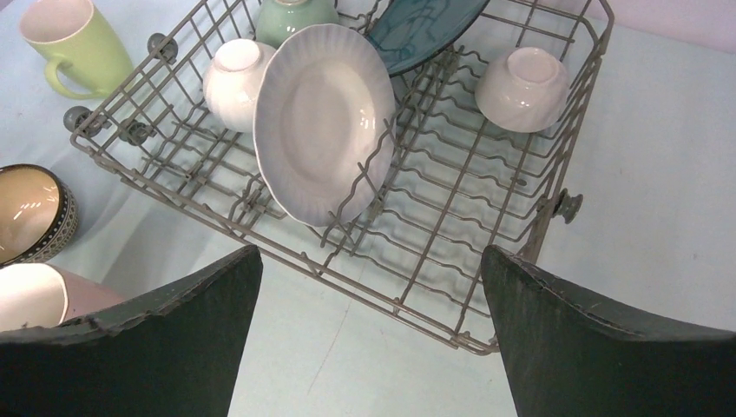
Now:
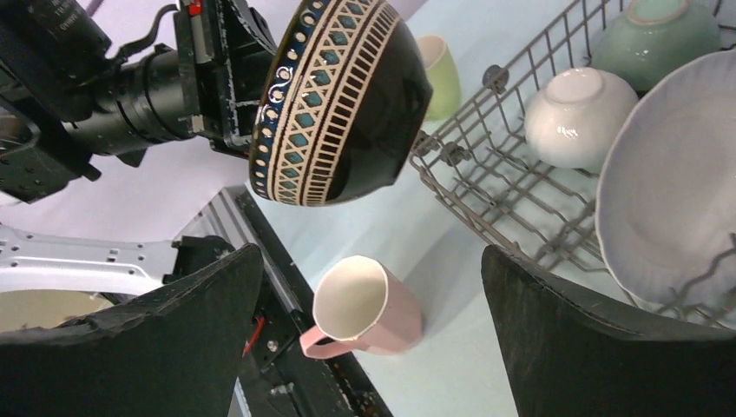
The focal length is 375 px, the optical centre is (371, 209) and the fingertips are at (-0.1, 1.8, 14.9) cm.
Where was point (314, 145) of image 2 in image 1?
out of view
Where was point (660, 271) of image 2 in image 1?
[322, 201]
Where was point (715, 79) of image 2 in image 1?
[321, 46]
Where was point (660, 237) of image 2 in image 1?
[318, 175]
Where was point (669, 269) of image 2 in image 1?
[328, 198]
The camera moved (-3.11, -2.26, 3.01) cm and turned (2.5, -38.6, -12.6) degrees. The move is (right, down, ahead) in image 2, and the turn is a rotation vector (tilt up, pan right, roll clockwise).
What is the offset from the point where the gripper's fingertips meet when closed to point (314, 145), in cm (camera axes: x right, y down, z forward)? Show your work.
Match in image 1: out of view, so can't triangulate
Depth ≈ 14.6 cm
Right of the camera = (x − centre x) × depth ÷ focal length = (314 − 371) × 14.6 ÷ 375 = -2.2 cm
Down from the camera = (y − centre y) × depth ÷ focal length = (145 − 209) × 14.6 ÷ 375 = -2.5 cm
Offset = (right, down, depth) − fingertips = (-2.2, -2.5, 14.6) − (-0.1, 1.8, 14.9) = (-2.1, -4.3, -0.3) cm
Between the fingers? no
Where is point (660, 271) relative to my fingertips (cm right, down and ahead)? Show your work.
Match in image 1: (322, 201)
Lens distortion: too large to triangulate
Depth ≈ 27.5 cm
Right of the camera ≈ 21.6 cm
Down from the camera ≈ 4.6 cm
Offset = (right, down, depth) − fingertips = (21.6, 4.6, 27.5) − (-0.1, 1.8, 14.9) = (21.7, 2.8, 12.6) cm
Between the fingers? no
